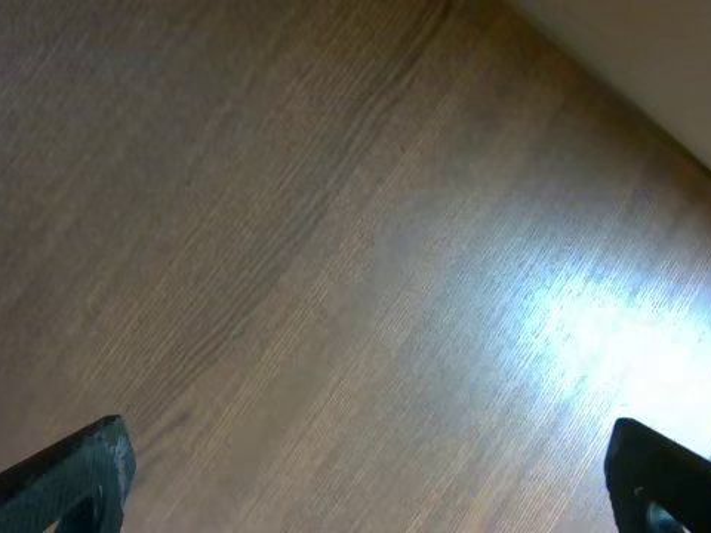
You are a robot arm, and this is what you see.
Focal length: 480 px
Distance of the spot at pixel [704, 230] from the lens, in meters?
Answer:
Around 0.381 m.
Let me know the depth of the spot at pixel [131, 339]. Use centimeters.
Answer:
Around 32.8 cm.
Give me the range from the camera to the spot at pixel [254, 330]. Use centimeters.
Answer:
Around 33.8 cm.
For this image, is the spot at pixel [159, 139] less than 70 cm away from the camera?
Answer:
Yes.
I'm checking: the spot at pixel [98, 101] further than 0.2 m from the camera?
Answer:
Yes.
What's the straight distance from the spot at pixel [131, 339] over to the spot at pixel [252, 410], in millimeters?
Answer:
Around 95 mm.
